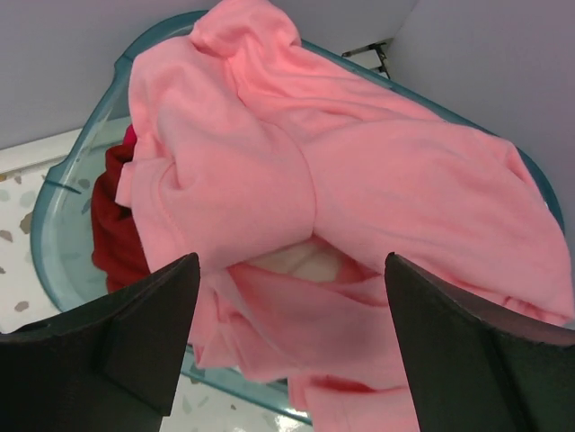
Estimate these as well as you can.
Side of the gripper the red t-shirt at (112, 226) is on (as seen in the image): left
The side of the image the salmon-pink t-shirt at (359, 180) must move toward to reach the red t-shirt at (112, 226) is the left.
Since the teal basket at (67, 207) won't move, the salmon-pink t-shirt at (359, 180) must go to the left in the image to meet it.
